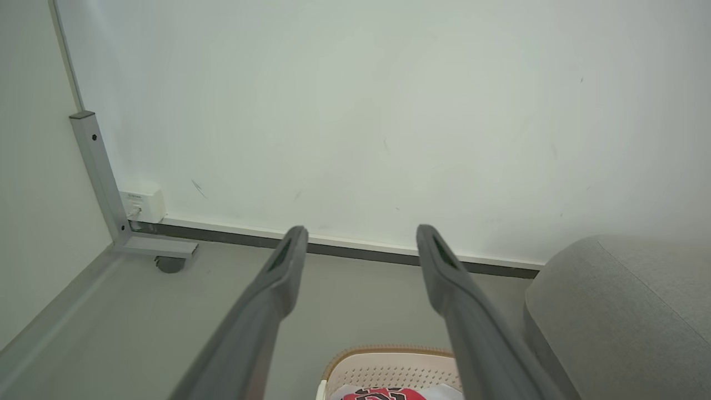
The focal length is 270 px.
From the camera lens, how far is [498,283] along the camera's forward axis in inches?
34.14

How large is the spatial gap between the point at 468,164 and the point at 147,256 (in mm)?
895

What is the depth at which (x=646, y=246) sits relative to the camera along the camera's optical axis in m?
0.50

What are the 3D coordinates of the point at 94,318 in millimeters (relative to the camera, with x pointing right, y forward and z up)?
(-568, 557, -230)

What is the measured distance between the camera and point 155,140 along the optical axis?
2.157 feet

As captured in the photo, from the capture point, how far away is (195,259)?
0.75m

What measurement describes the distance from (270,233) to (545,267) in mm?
721

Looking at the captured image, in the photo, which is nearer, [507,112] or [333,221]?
[507,112]

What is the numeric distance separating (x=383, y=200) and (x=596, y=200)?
2.015ft

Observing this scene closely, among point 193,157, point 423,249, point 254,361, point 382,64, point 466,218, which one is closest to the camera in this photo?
point 254,361

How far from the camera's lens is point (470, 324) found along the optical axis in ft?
0.22

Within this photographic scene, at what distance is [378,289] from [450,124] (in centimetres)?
47.8

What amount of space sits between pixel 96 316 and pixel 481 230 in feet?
3.25

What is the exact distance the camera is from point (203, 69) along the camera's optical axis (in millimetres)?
577

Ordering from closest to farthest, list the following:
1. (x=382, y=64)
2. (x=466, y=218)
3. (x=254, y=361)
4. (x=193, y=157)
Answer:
1. (x=254, y=361)
2. (x=382, y=64)
3. (x=193, y=157)
4. (x=466, y=218)

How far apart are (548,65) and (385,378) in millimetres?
733

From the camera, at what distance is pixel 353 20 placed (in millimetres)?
534

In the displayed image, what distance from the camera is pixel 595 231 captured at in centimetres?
81.4

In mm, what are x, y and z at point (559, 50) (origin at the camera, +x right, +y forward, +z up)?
(435, 561, 348)

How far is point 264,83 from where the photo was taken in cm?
59.4

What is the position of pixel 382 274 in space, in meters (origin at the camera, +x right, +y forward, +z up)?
(0.080, 0.829, -0.190)

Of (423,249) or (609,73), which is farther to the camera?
(609,73)

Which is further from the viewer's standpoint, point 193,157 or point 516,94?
point 193,157
